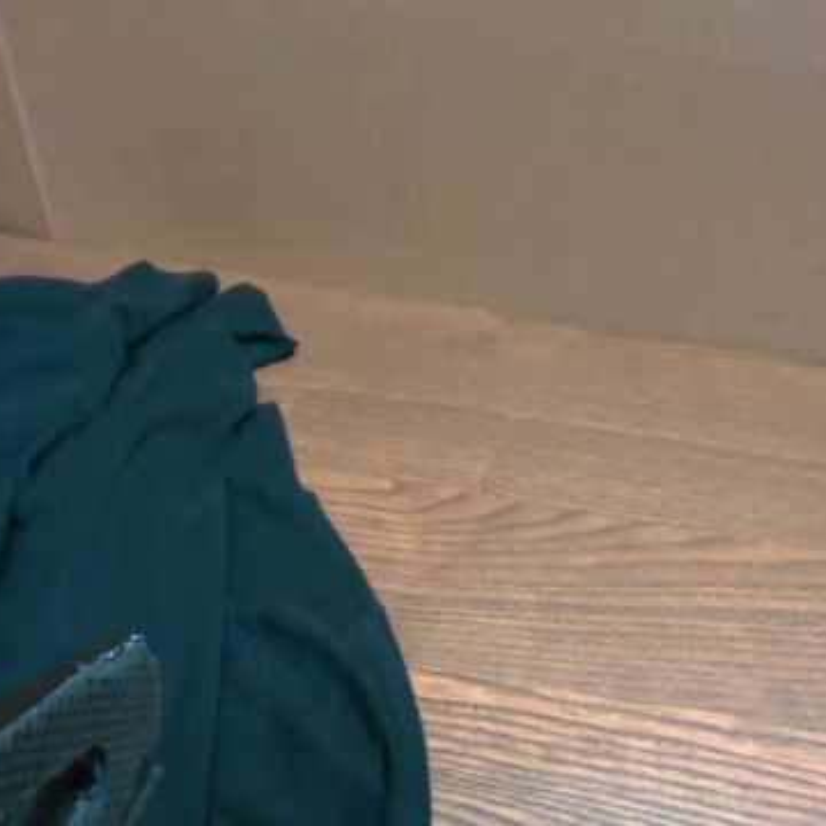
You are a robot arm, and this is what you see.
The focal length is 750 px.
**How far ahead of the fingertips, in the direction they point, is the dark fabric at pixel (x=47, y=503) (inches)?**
8.2 in from the fingertips.

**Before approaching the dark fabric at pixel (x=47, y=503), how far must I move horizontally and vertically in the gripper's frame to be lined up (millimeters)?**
The gripper should go 209 mm to the left and 109 mm down.

